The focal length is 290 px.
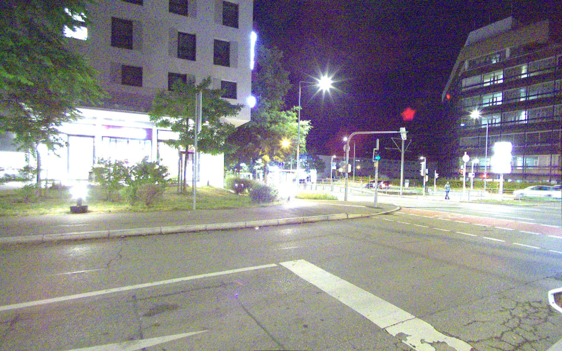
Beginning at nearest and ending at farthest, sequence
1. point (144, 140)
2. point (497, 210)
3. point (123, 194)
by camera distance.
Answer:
point (123, 194), point (497, 210), point (144, 140)

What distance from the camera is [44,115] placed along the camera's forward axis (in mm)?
10160

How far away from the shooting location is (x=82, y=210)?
8.09 meters

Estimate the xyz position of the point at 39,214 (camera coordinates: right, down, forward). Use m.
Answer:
(-6.00, 0.88, 7.11)

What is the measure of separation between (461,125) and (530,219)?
5474cm

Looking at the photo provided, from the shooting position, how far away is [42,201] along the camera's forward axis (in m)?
9.20

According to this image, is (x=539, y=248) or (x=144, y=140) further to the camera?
(x=144, y=140)

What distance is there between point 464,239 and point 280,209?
18.2 feet

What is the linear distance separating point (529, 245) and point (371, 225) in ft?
11.9

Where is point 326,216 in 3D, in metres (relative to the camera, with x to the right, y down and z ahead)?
(1.49, 1.29, 9.93)

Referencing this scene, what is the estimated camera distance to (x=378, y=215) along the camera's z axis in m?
11.2

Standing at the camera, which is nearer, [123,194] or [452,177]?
[123,194]

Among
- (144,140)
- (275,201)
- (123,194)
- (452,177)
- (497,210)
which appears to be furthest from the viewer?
(452,177)

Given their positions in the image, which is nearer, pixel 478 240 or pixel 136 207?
pixel 478 240

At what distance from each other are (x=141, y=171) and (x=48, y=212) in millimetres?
3923

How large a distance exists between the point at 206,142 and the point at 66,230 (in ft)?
26.0

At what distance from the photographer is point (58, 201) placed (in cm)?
925

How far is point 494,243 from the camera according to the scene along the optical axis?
6.76 meters

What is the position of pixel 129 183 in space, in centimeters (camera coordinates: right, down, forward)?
(-587, 21, 1101)

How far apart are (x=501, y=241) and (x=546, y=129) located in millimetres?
55760

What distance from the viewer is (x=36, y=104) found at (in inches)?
363

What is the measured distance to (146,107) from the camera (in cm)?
1664

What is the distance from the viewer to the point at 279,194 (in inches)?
533
